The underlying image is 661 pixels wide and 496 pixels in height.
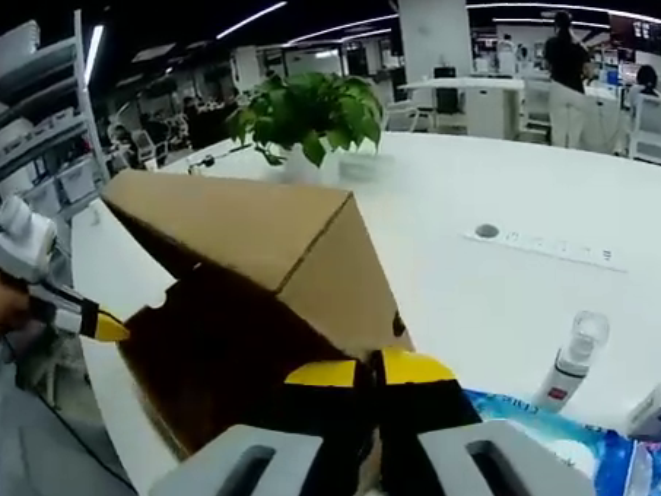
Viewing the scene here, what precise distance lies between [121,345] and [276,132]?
1.707ft

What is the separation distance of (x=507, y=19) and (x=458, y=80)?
132.98 inches

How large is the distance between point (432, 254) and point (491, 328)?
16.4 cm

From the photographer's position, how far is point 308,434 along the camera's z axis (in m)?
0.065

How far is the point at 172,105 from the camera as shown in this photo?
16.941ft

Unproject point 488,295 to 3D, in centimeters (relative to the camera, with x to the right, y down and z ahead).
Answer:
(19.6, 6.4, 34.9)

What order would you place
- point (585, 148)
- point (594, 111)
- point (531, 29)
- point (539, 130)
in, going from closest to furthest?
point (594, 111) → point (585, 148) → point (539, 130) → point (531, 29)

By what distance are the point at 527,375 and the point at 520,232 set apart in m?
0.273

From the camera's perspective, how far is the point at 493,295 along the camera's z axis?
345 mm

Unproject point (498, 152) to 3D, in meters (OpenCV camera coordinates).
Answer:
(0.479, -0.270, 0.758)

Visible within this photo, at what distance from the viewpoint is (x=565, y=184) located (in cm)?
53.1

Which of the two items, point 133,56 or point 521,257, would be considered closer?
point 521,257

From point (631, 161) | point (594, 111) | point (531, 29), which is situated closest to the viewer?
point (631, 161)

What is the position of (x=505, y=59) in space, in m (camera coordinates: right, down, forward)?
(2.845, -3.112, 3.779)

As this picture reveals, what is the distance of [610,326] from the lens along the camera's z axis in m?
0.240

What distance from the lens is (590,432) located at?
144 mm

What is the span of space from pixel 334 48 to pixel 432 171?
5.723 metres

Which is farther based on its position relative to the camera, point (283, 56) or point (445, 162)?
point (283, 56)

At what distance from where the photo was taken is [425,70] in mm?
4759

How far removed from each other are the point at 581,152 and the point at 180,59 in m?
6.664

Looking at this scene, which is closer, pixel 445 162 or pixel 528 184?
pixel 528 184

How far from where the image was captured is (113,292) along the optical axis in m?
0.523

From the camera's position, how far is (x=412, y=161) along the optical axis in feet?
2.635
